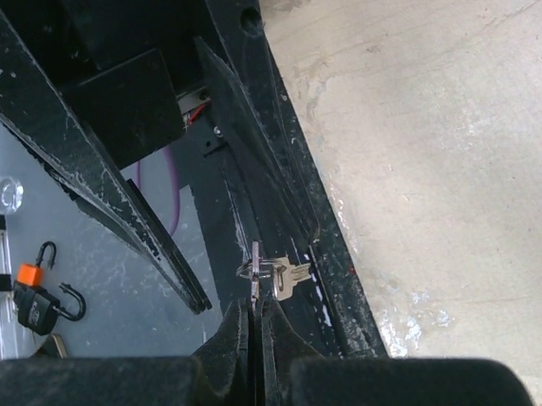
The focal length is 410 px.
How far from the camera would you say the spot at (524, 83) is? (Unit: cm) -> 31.9
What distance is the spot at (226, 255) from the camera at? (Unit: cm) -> 43.2
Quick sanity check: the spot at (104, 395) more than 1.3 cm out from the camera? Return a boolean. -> True
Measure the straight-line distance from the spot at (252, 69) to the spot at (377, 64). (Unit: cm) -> 27.8
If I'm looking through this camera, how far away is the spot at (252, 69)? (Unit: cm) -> 14.0
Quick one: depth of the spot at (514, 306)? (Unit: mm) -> 300
